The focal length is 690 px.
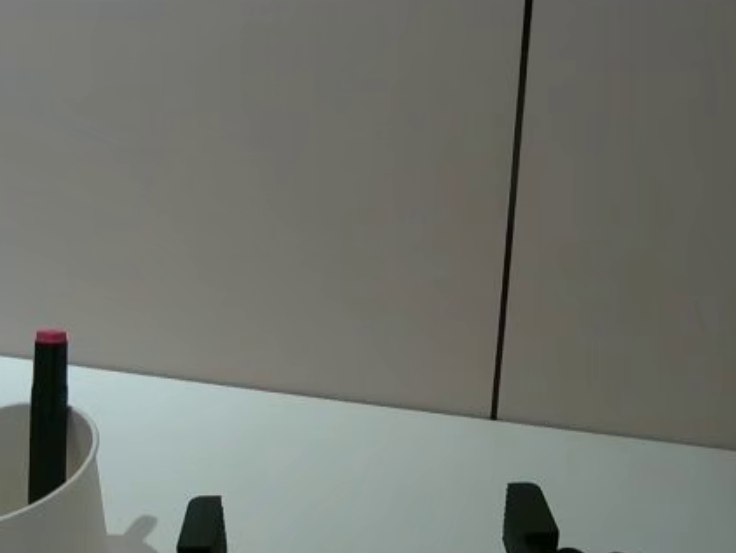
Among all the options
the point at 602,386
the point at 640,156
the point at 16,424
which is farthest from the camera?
the point at 602,386

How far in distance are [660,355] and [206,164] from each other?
13.63 inches

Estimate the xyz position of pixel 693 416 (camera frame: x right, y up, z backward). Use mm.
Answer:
(234, -101, -495)

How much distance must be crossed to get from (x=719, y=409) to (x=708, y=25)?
10.30 inches

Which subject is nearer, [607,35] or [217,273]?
[607,35]

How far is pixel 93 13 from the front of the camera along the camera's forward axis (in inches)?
18.14

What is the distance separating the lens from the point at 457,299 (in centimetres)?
49.6

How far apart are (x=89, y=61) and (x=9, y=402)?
28.7 centimetres

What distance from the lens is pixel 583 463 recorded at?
49.3cm

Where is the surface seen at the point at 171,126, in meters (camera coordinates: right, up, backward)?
(-0.139, 0.106, -0.486)

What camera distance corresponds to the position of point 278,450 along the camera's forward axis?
50.5cm

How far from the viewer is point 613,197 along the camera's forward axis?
0.438m

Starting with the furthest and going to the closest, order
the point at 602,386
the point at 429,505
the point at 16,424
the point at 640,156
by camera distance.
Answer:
the point at 602,386
the point at 429,505
the point at 640,156
the point at 16,424

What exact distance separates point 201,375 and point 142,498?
14.1cm

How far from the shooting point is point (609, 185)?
17.15 inches

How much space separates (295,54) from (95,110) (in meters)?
0.160

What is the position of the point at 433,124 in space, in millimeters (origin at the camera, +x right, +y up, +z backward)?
(42, 96, -444)

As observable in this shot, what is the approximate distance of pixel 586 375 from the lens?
1.640 feet

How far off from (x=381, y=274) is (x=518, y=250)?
0.099m

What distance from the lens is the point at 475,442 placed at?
0.514 metres

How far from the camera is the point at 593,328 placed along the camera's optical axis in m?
0.482

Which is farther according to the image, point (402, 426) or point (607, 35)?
point (402, 426)

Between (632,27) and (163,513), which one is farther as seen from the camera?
(163,513)
